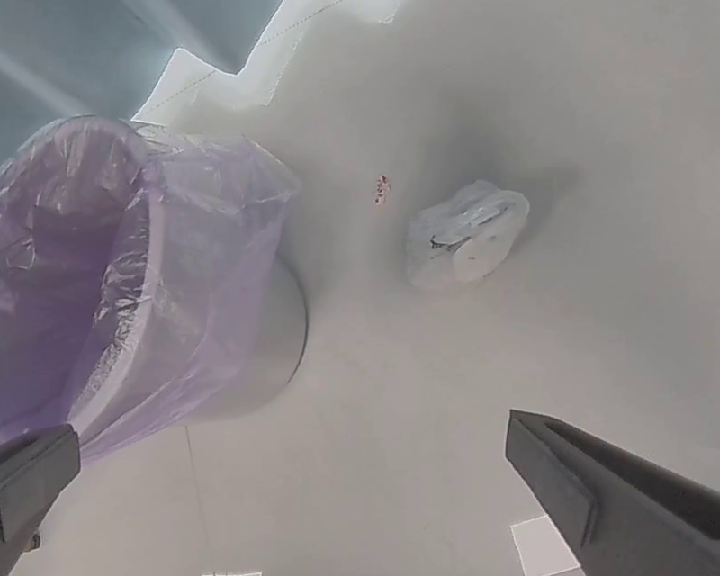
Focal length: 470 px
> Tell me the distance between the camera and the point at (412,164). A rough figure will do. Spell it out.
Forty-six centimetres.
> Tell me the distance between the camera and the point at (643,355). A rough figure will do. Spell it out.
Thirty-three centimetres.
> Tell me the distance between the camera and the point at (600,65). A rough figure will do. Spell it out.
Thirty-nine centimetres.
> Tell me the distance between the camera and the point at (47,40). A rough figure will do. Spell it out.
Forty-two centimetres.
